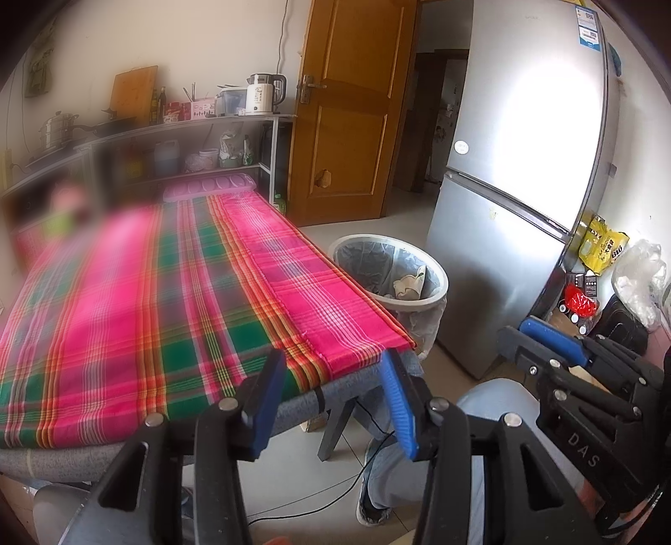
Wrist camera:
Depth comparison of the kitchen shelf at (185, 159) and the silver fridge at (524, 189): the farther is the kitchen shelf.
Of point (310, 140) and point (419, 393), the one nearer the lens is point (419, 393).
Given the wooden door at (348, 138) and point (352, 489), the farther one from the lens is the wooden door at (348, 138).
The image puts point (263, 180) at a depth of 1536 millimeters.
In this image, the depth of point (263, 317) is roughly 274 millimeters.
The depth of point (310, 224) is 1691 millimeters.
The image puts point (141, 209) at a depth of 476 millimeters.
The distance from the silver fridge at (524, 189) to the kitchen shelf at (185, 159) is 1675 millimeters.
